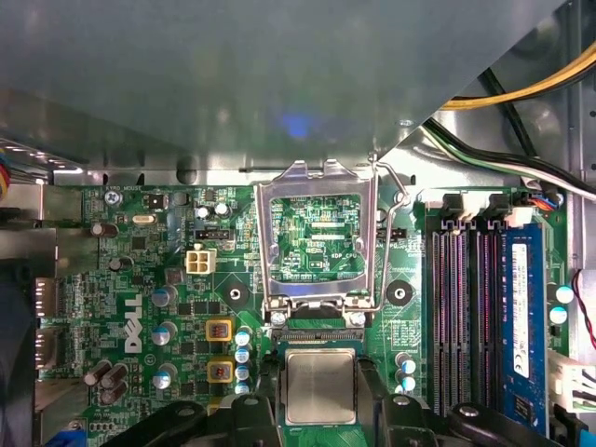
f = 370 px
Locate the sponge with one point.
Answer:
can't see any sponge
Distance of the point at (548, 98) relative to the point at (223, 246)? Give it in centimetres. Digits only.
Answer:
17.9
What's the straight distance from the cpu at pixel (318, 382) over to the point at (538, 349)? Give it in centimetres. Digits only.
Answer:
8.8
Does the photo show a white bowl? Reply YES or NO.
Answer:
NO
